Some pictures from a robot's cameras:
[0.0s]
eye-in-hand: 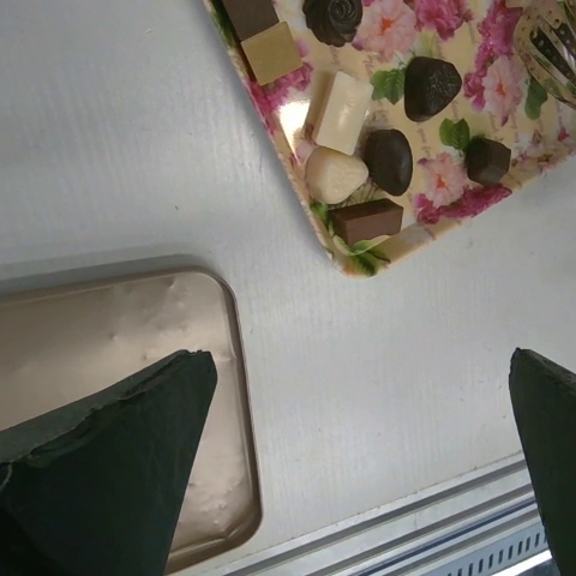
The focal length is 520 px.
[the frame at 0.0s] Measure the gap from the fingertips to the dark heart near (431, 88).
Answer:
18.2 centimetres
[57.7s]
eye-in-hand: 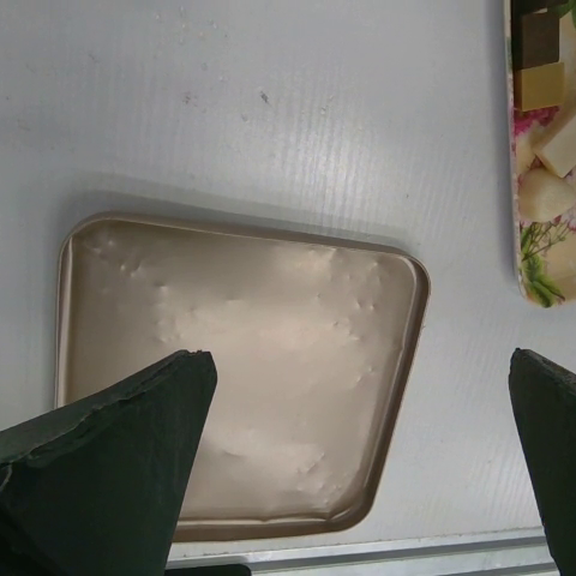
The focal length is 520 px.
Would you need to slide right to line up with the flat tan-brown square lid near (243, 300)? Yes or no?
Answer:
no
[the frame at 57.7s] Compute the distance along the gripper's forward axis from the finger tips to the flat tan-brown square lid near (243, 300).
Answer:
8.9 centimetres
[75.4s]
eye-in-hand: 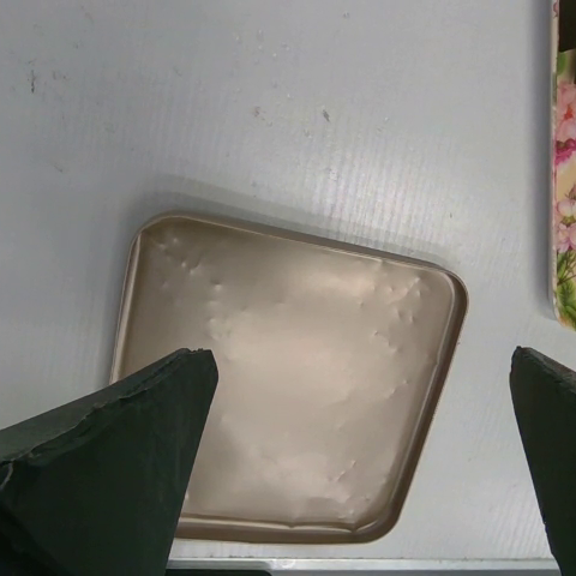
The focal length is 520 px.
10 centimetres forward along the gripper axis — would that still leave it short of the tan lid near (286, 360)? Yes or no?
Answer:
no
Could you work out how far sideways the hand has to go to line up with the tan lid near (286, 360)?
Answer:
4.2 centimetres left
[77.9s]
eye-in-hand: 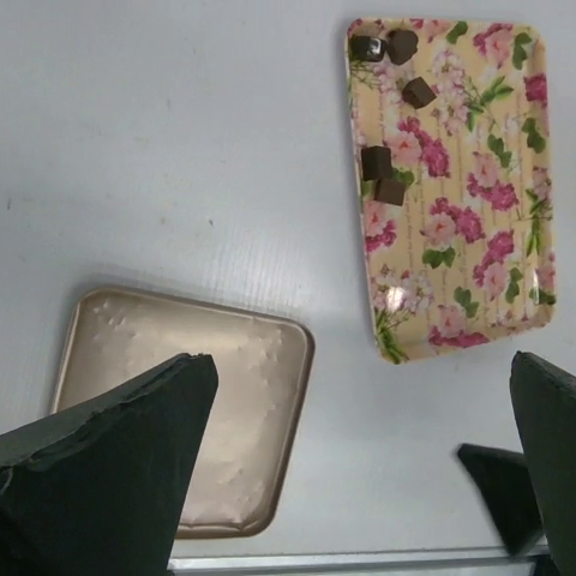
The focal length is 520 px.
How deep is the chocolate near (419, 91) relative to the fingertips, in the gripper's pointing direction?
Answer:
33.4 centimetres
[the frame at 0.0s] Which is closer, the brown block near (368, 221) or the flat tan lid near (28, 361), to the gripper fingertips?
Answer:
the brown block
